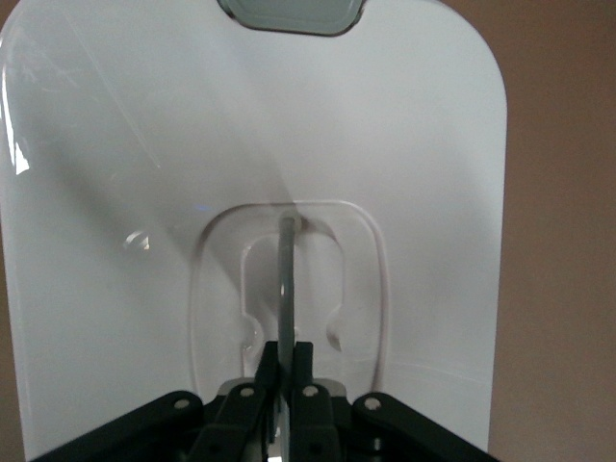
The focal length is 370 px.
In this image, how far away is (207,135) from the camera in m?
0.158

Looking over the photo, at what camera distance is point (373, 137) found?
0.172 m

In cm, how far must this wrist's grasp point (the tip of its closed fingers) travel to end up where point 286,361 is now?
2.4

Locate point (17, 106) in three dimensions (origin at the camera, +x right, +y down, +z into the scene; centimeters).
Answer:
(-11.2, -4.9, 14.2)

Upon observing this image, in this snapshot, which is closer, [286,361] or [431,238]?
[286,361]

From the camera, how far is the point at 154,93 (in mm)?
152

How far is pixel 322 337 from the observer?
6.98 inches

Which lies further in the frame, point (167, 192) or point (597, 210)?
point (597, 210)

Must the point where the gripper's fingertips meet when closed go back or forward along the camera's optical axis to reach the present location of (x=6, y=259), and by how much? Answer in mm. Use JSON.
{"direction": "back", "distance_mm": 19}

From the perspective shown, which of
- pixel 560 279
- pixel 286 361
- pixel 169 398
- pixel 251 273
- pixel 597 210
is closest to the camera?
pixel 169 398

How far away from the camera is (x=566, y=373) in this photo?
0.490 metres

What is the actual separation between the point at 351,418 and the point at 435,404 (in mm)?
103

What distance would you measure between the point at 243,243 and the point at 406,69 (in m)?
0.107

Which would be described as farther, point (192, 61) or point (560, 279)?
point (560, 279)

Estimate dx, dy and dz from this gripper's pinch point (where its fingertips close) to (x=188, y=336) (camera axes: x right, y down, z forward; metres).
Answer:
(-0.045, -0.017, 0.004)

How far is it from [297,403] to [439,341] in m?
0.104

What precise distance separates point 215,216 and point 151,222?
0.088ft

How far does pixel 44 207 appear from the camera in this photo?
0.486 feet

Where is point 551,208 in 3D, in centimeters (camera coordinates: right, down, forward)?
(25.8, -2.9, 39.6)

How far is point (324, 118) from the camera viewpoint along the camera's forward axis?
0.166 meters

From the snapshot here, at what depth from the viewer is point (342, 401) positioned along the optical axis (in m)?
0.120

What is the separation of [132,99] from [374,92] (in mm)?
104

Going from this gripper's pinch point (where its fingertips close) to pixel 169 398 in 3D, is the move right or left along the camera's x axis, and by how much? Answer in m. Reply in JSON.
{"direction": "left", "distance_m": 0.032}

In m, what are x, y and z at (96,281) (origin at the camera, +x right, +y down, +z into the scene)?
(-0.091, 0.020, 0.157)

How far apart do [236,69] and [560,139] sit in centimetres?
35.0

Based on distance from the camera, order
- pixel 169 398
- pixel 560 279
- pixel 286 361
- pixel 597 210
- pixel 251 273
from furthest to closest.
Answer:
pixel 560 279 > pixel 597 210 > pixel 251 273 > pixel 286 361 > pixel 169 398

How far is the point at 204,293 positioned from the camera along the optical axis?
16.7 cm
